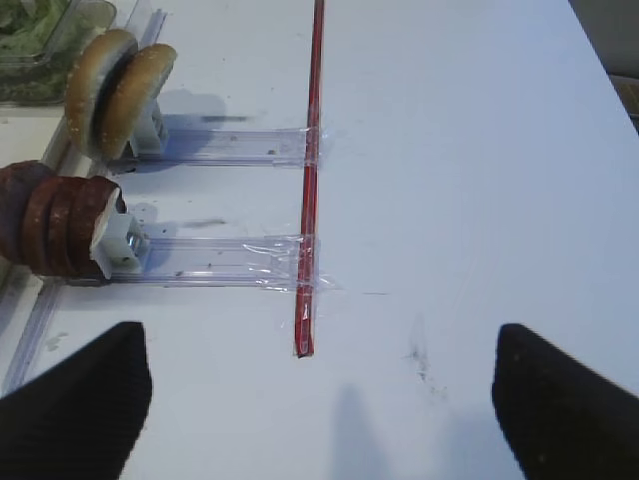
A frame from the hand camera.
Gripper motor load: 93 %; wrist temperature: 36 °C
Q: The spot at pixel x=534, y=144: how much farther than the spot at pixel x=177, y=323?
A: 89 millimeters
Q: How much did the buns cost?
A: The photo can't tell me that.
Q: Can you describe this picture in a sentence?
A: A white work surface has a red strip running along it, with buns and brown patties lined up by clear plastic rails on the left and two dark gripper fingers at the bottom.
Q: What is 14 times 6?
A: 84
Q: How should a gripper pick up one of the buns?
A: Close on it gently from both sides so the soft bread isn't crushed.
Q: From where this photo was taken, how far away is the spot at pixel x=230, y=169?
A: 383 millimeters
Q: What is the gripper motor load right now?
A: 93 %
